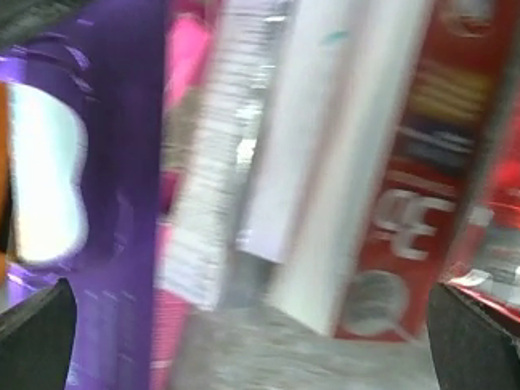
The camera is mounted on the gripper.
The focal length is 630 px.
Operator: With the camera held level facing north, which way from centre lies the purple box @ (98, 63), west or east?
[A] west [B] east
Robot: [A]
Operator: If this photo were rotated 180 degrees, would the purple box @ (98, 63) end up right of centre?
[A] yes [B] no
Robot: [A]
